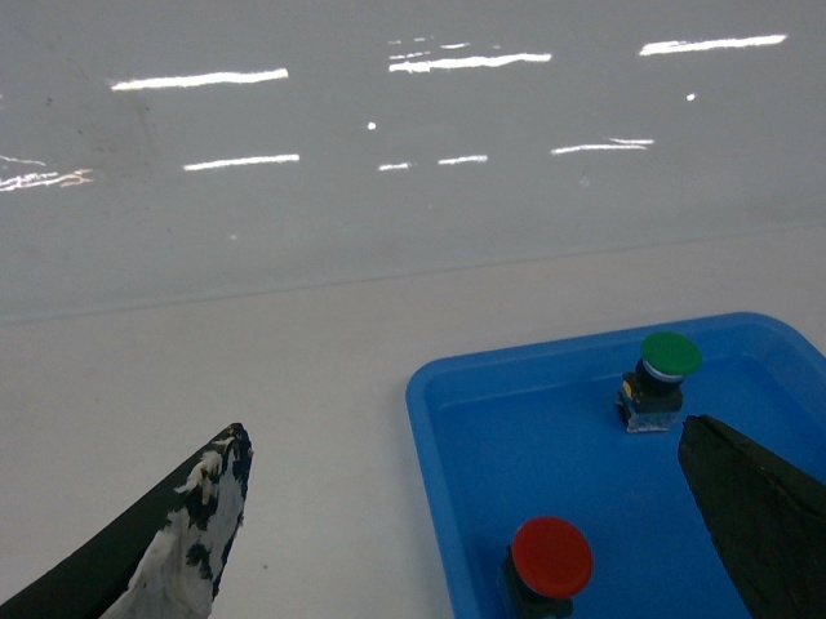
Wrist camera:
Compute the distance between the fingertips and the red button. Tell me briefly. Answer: Estimated at 18.1 cm.
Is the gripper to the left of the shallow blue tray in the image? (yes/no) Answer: yes
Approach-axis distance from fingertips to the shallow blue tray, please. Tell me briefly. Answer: Looks like 21.7 cm.
